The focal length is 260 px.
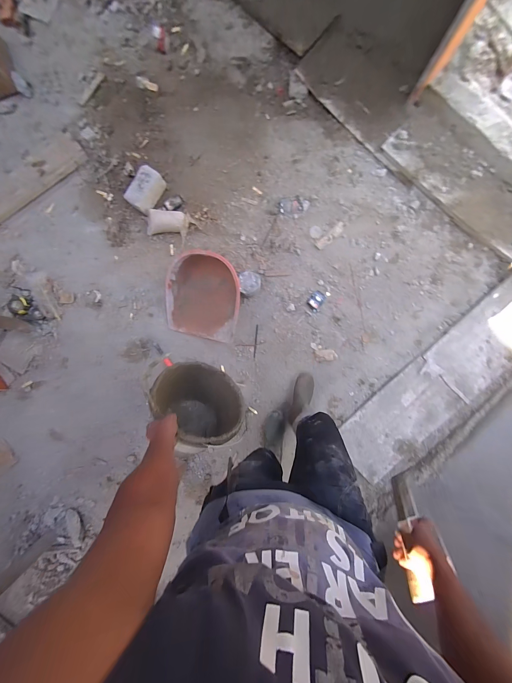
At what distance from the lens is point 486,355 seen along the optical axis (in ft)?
4.12

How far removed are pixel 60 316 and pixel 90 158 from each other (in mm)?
890

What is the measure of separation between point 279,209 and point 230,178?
32.3 centimetres

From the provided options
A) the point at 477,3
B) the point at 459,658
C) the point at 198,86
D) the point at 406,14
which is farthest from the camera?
the point at 198,86

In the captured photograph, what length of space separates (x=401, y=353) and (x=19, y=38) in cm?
274.0

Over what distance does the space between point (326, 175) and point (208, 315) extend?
3.239 feet

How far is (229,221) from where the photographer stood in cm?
142.2

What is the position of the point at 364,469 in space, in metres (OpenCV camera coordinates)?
(0.532, 0.629, 1.288)

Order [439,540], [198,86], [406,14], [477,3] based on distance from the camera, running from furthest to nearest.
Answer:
[198,86]
[406,14]
[477,3]
[439,540]

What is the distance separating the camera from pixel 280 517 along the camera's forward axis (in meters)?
0.39

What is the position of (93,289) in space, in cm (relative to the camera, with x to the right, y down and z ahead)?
(-87.1, -27.7, 140.9)

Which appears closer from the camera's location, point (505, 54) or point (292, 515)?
point (292, 515)

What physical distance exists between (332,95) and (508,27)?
1.15 meters

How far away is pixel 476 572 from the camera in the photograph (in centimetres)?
83.4

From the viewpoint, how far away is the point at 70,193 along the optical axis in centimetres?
143.2

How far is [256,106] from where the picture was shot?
1.44 metres

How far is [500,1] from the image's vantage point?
149.6cm

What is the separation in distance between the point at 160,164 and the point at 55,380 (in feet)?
4.28

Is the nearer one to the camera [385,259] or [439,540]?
[439,540]

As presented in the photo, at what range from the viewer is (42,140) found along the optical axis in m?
1.50

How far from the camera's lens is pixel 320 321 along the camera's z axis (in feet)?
4.50

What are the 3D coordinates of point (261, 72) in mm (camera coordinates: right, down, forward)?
(30, -1460, 1424)

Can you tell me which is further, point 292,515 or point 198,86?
point 198,86
